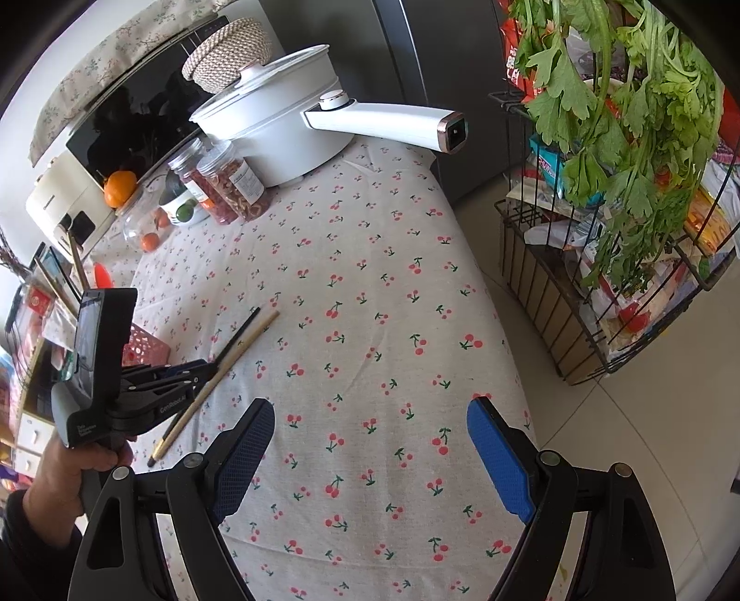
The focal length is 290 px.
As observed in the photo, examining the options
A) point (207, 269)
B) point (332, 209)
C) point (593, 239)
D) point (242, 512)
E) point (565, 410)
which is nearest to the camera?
point (242, 512)

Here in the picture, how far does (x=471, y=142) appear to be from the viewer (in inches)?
20.38

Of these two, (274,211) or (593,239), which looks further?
(274,211)

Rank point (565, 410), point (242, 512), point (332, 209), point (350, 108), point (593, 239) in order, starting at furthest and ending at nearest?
point (565, 410)
point (332, 209)
point (350, 108)
point (593, 239)
point (242, 512)

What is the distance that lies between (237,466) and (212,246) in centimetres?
39.5

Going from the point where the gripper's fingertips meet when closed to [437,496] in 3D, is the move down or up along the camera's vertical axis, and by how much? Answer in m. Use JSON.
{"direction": "down", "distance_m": 0.076}

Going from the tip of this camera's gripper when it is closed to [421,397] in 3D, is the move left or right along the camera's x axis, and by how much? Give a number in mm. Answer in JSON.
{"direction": "right", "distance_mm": 34}

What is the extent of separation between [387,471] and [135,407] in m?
0.178

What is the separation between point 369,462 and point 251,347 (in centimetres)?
16.2

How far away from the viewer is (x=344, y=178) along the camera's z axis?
0.351 m

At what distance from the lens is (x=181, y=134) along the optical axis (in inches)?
16.68

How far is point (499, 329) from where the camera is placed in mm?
215

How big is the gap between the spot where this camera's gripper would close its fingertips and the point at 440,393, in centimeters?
8.1

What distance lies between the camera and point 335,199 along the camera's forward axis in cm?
33.4

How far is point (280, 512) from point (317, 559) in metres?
0.049

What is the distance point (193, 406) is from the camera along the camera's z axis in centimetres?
25.6

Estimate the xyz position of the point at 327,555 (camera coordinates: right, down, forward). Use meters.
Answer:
(-0.033, 0.167, 0.156)

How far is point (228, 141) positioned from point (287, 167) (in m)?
0.095

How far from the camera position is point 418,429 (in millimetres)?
188

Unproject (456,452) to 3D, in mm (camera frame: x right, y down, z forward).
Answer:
(56, 85, 171)

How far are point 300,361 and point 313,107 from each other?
1.009 ft

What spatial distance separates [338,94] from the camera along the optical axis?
9.46 inches

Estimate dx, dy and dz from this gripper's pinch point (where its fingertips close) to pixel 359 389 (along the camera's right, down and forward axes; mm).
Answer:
(-11, 13, 88)

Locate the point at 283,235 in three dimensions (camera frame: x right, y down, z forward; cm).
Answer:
(-11.1, -11.2, 33.0)

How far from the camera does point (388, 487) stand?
0.568 feet

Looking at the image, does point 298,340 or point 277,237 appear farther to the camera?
point 277,237

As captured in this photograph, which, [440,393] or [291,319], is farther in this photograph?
[291,319]
